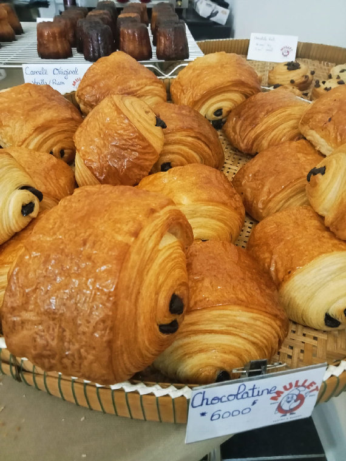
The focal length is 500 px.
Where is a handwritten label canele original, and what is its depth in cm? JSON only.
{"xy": [56, 75], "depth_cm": 68.8}
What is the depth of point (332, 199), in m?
0.411
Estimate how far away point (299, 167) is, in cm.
48.7
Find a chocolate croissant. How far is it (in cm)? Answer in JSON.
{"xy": [224, 316], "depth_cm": 35.2}
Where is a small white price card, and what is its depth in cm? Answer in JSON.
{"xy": [253, 402], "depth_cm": 32.4}
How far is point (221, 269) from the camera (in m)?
0.375
